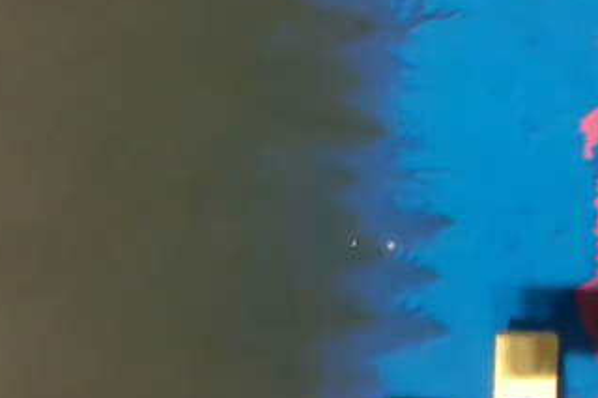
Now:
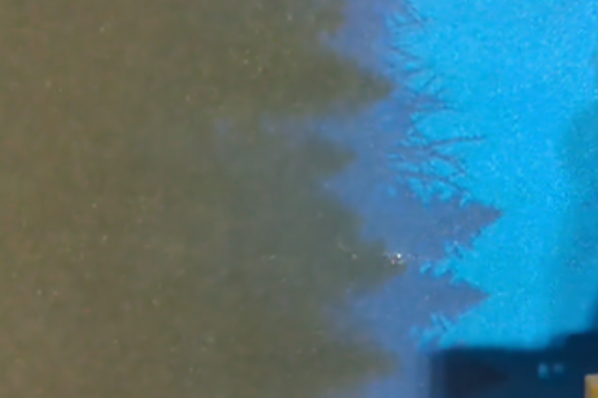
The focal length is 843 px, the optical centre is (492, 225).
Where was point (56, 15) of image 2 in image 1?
[168, 70]
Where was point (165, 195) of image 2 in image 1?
[232, 193]
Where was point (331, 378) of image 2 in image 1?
[334, 323]
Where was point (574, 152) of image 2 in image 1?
[506, 183]
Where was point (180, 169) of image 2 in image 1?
[243, 177]
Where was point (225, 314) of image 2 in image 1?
[266, 275]
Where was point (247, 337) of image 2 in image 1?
[280, 291]
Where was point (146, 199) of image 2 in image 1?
[219, 195]
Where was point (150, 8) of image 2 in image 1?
[231, 69]
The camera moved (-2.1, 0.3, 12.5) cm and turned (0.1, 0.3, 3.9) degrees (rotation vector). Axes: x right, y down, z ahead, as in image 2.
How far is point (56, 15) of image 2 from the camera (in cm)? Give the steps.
Match in image 1: (168, 70)
Lens distortion: small
Corrected for the turn = (168, 70) rotated by (-0.1, -0.3, -3.9) degrees = (153, 94)
Parallax in x = 153 − 56 = 97 px
Pixels from centre = 153 − 492 = -339 px
Depth = (focal length × move right − pixels from centre × move ahead) ÷ parallax = (843 × (-2.1) − (-339) × 12.5) ÷ 97 = (-1770.3 − (-4237.5)) ÷ 97 = 2467.2 ÷ 97 = 25.4 cm
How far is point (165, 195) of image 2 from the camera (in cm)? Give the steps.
Match in image 1: (232, 193)
Lens distortion: small
Corrected for the turn = (232, 193) rotated by (-0.1, -0.3, -3.9) degrees = (226, 212)
Parallax in x = 226 − 165 = 61 px
Pixels from centre = 226 − 492 = -266 px
Depth = (focal length × move right − pixels from centre × move ahead) ÷ parallax = (843 × (-2.1) − (-266) × 12.5) ÷ 61 = (-1770.3 − (-3325)) ÷ 61 = 1554.7 ÷ 61 = 25.5 cm
